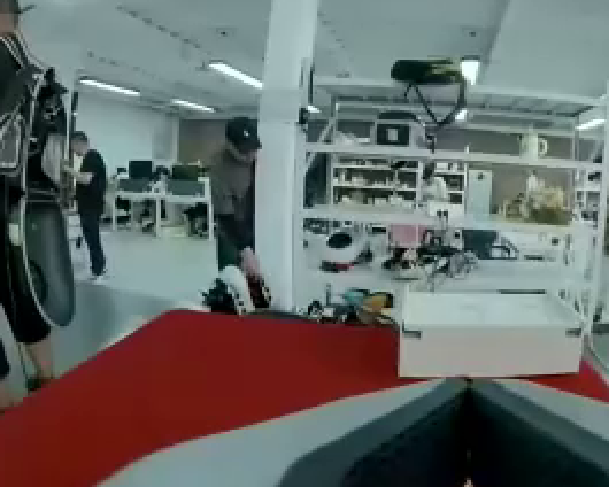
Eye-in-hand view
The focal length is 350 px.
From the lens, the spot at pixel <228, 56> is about 4970 mm away.
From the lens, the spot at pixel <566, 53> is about 2723 mm away.
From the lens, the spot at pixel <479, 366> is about 400 mm away.
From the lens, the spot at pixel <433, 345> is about 413 mm away.
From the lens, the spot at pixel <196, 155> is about 6640 mm away.
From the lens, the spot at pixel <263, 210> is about 2348 mm away.
